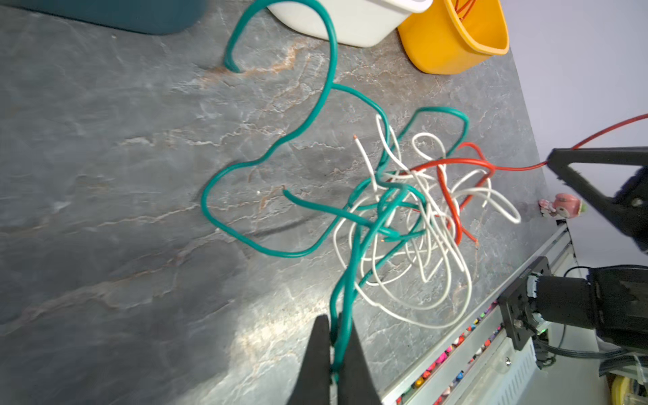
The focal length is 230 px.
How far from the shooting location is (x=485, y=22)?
0.320 meters

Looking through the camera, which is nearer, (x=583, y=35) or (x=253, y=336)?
(x=253, y=336)

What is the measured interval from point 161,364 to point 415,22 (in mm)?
344

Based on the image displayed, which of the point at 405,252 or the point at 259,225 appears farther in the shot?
the point at 405,252

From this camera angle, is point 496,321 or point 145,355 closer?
point 145,355

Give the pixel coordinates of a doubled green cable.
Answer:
(348,304)

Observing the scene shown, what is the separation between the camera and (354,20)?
0.606 feet

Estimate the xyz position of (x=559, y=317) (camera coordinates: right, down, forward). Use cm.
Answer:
(32.4, 15.4, 31.8)

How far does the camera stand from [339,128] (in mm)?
205

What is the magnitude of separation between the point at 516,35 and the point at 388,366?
2.327 ft

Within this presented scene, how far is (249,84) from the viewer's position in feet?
0.545

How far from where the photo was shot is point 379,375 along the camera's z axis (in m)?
0.186

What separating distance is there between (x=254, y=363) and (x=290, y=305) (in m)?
0.036

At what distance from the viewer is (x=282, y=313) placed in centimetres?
15.2

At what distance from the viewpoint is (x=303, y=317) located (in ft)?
0.524

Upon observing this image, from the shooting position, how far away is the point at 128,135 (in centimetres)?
12.4

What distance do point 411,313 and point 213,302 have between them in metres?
0.175

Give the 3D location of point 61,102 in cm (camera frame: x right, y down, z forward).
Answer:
(-13.1, -4.4, 11.2)
